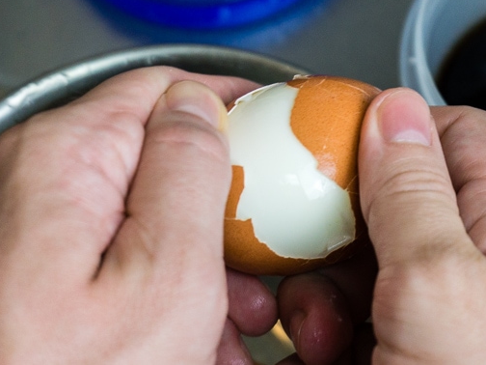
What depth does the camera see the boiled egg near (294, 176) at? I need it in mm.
255 mm
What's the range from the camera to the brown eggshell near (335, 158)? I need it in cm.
25.7 cm
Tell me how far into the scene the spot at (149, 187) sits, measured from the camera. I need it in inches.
9.4 in
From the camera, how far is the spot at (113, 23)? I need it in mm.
382 mm
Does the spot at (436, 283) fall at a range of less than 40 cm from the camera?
yes
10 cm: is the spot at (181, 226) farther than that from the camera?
yes
